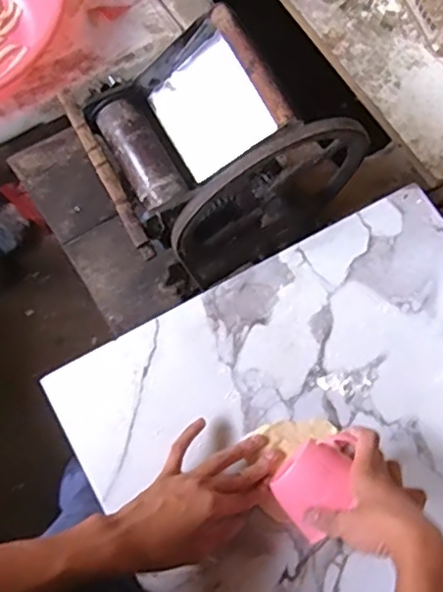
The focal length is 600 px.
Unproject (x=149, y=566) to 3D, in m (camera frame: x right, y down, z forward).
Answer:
(-0.060, 0.229, 0.511)

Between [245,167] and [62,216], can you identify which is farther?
[62,216]

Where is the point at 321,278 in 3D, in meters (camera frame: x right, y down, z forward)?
(0.117, -0.020, 0.686)

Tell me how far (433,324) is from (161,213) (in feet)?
1.10

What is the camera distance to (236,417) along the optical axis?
0.63 m

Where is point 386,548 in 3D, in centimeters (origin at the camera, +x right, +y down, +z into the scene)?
(12.8, 19.6, 45.4)

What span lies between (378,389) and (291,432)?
4.29 inches

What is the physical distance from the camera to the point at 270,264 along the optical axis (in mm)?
688

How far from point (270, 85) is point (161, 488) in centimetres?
43.5

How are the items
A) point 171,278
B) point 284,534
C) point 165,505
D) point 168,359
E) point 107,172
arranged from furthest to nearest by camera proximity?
point 171,278 > point 107,172 > point 168,359 > point 284,534 > point 165,505

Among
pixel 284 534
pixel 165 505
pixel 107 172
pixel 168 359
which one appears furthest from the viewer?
pixel 107 172

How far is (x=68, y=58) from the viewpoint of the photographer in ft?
3.48

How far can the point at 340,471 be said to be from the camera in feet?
1.82

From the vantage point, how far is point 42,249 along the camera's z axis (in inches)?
61.03

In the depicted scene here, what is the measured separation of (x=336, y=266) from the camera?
0.69 m

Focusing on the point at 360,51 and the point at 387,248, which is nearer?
the point at 387,248

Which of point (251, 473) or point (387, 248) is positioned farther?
point (387, 248)

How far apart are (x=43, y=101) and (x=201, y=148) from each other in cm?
40.0

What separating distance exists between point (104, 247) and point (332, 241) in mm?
389

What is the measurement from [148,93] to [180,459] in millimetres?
448

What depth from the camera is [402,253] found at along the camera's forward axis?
69.9 centimetres

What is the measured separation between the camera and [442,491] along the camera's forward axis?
607 mm

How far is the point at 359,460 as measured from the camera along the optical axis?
21.11 inches
